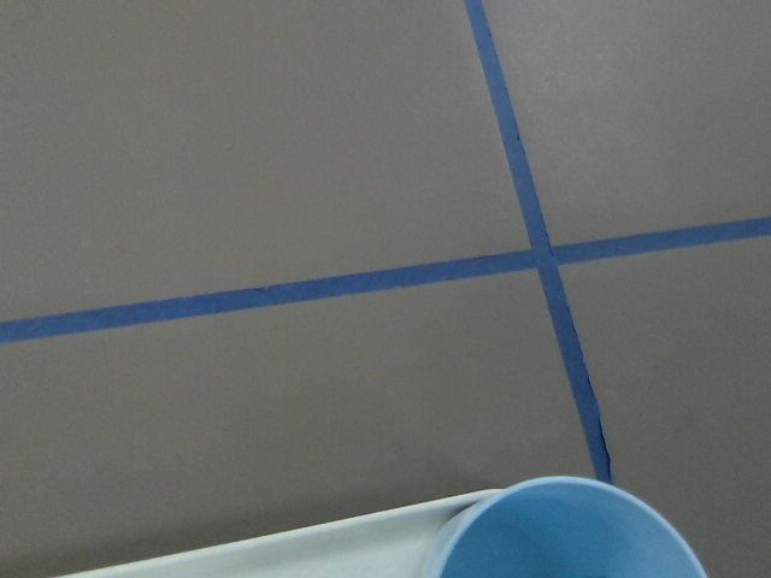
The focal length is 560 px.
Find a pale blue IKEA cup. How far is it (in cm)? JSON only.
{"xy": [569, 547], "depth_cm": 21.3}
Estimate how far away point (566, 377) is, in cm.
25.0
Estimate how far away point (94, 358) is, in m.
0.239
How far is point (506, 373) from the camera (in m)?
0.248
